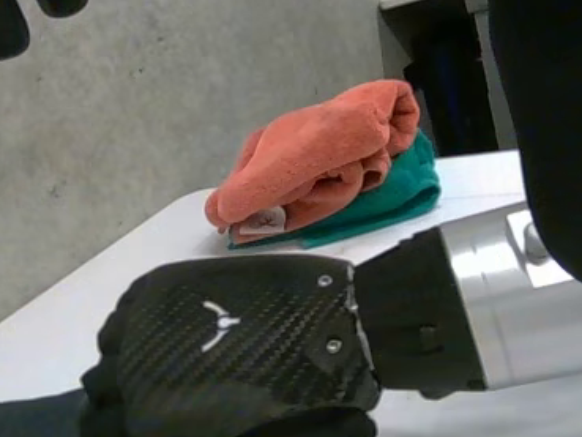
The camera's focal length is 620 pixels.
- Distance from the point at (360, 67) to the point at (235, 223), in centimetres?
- Taking depth into account, the point at (235, 223) and the point at (360, 67) are 105.9 cm apart.
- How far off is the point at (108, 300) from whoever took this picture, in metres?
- From the viewpoint of this photo, the point at (108, 300) is 0.674 m away.
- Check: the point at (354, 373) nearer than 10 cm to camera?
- no
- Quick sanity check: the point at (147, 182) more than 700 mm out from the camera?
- yes
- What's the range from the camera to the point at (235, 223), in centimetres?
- The distance from the camera to the point at (235, 223) is 66.1 cm.
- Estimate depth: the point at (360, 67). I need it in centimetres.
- The point at (360, 67) lies at roughly 161.3 cm from the camera.
